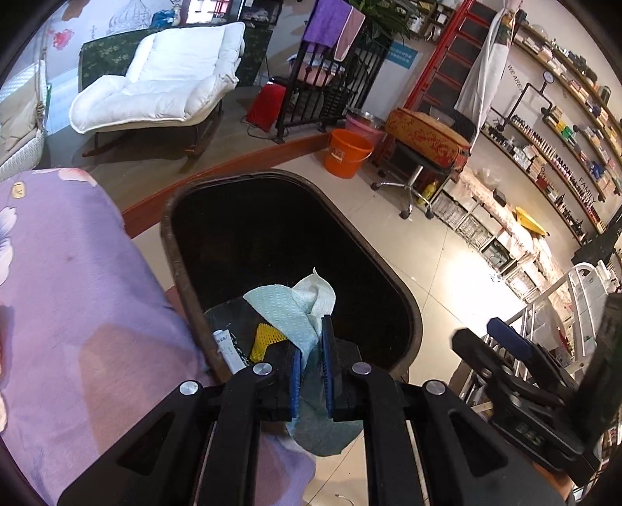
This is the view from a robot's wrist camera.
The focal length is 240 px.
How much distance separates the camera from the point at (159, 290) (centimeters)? I'd estimate 16.7 cm.
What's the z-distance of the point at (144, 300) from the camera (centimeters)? I'd estimate 13.1 cm.
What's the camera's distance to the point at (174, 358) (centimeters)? It's 11.6 cm away.
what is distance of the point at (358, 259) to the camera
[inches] About 11.2 in.
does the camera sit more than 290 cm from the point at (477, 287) no
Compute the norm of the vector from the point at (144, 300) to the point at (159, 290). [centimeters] approx 3.8 cm
